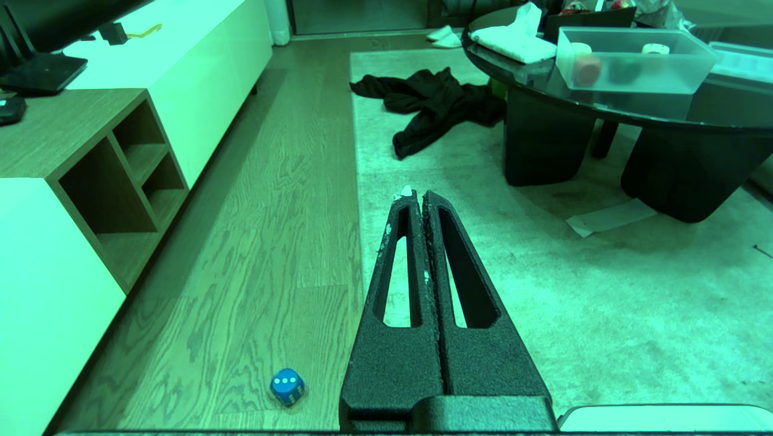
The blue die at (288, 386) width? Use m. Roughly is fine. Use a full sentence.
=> To fit around the blue die at (288, 386), the fingers should spread 0.07 meters.
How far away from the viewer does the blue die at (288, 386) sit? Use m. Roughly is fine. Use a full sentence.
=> Measured from the camera, the blue die at (288, 386) is 0.72 meters away.
